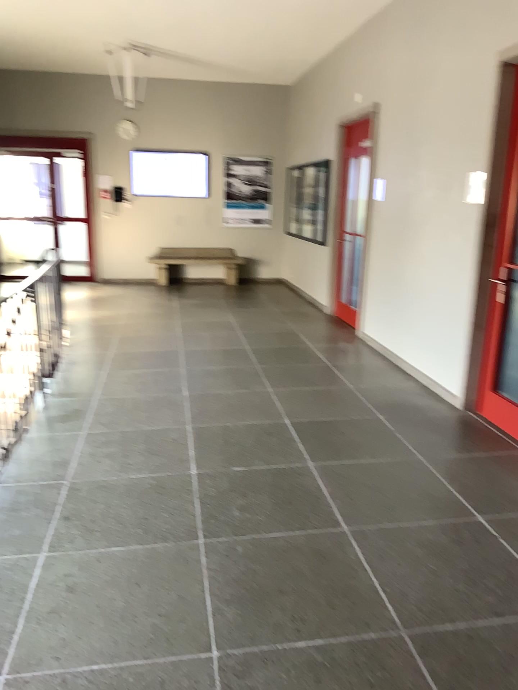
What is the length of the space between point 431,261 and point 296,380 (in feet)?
4.87

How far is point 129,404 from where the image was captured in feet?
14.0

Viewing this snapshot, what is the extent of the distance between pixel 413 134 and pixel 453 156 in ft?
2.34

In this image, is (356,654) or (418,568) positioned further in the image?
(418,568)

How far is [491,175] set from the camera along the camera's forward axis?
3875 mm

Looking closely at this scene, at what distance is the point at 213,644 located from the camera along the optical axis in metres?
2.01

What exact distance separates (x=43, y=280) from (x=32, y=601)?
2.71 m

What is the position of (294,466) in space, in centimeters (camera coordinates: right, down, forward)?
(20, 72, 336)

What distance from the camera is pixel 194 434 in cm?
378

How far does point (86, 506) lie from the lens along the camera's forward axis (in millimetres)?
2887

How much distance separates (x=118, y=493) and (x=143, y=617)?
96 centimetres

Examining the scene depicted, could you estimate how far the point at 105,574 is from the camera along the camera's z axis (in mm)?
2377

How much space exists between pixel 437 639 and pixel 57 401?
317 cm

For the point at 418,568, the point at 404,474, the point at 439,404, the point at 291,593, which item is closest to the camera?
the point at 291,593

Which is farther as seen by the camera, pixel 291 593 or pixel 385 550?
pixel 385 550

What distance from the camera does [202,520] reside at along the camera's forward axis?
9.14ft

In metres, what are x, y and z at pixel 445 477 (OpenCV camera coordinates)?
(1.05, 0.76, 3.26)

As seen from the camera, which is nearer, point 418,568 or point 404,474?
point 418,568

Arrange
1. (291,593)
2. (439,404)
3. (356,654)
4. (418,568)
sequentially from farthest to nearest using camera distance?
(439,404) > (418,568) > (291,593) > (356,654)

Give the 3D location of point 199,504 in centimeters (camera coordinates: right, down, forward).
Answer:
(-31, 82, 293)

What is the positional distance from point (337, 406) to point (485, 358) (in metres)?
1.11

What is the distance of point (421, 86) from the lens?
15.8 feet

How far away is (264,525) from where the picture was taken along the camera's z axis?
275 cm
